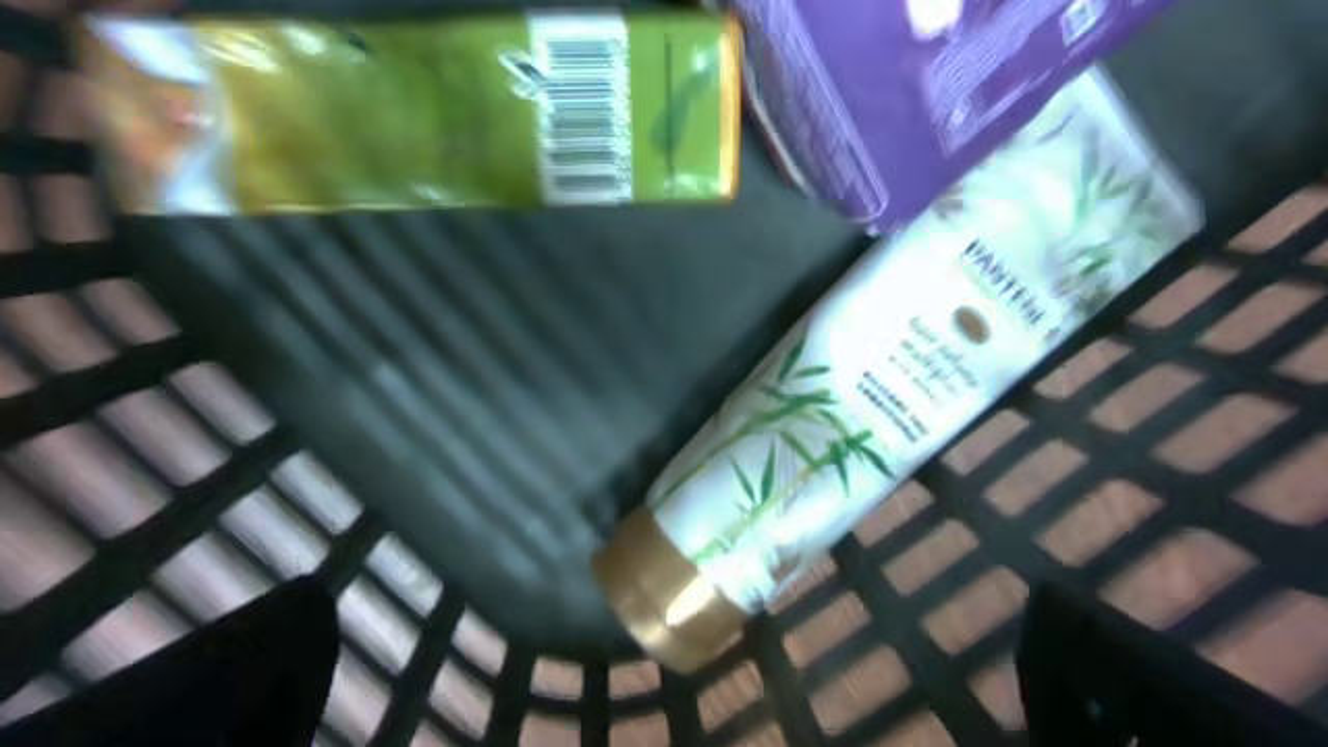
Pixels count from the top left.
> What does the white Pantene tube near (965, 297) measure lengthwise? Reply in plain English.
Physically, the white Pantene tube near (965, 297) is about 23 cm in length.
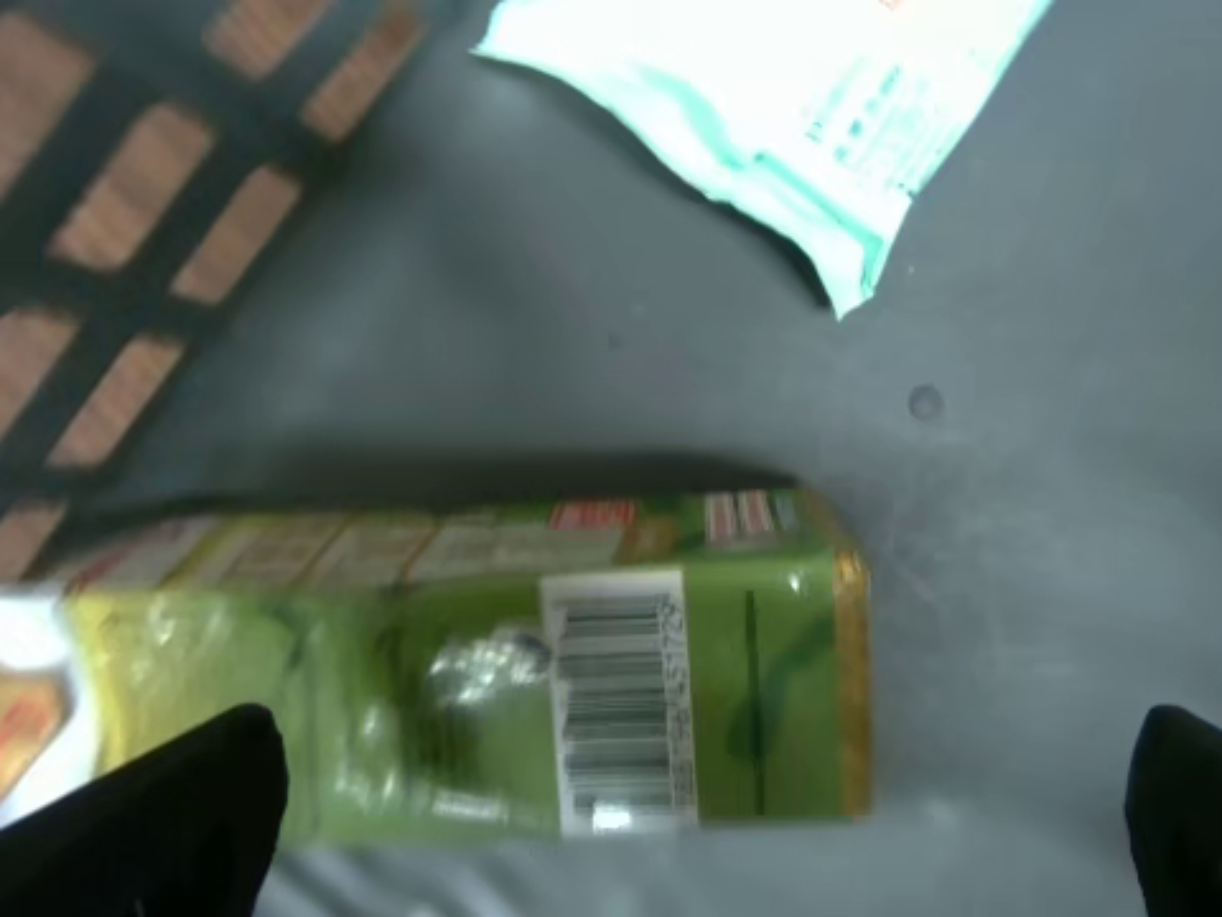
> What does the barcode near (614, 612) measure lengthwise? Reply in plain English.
Physically, the barcode near (614, 612) is about 4 cm in length.
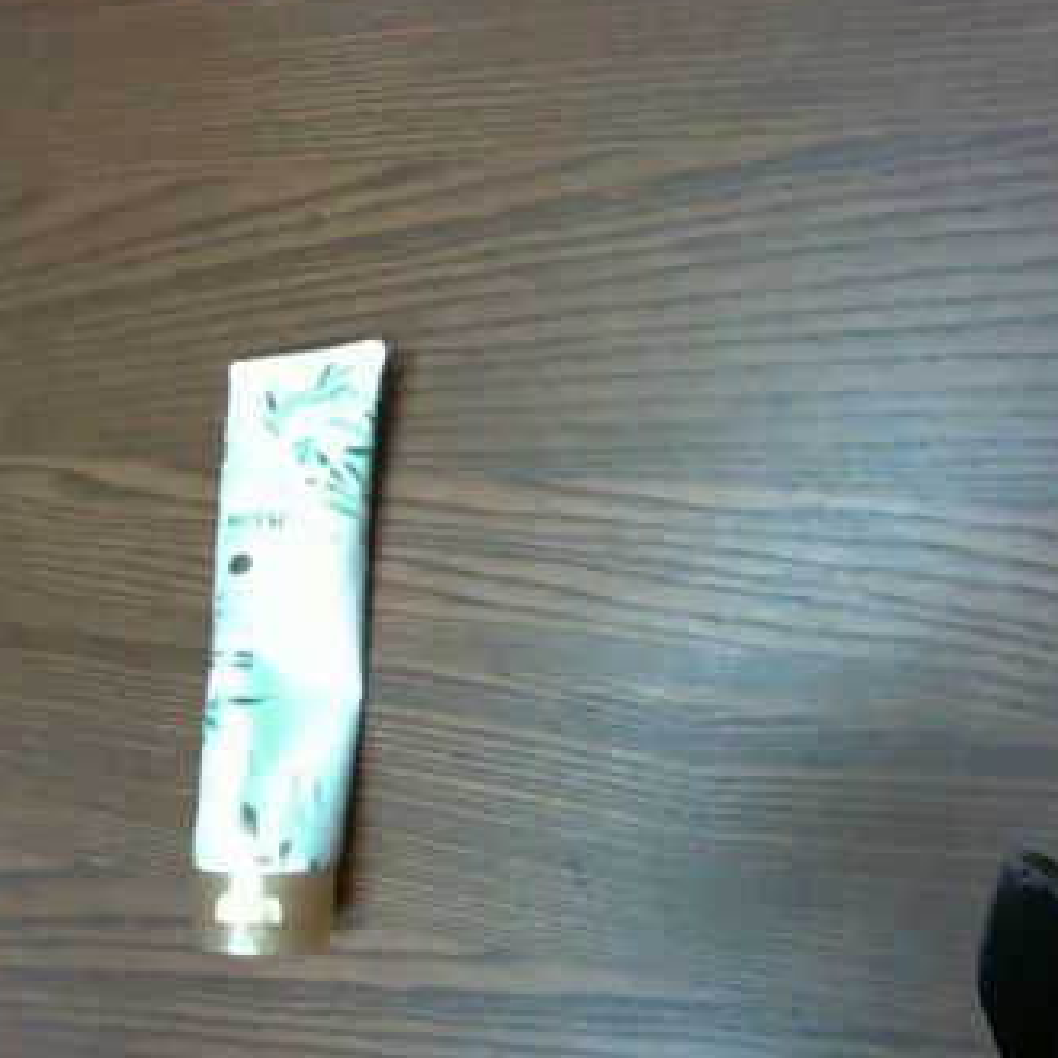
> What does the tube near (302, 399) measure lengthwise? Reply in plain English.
Physically, the tube near (302, 399) is about 21 cm in length.
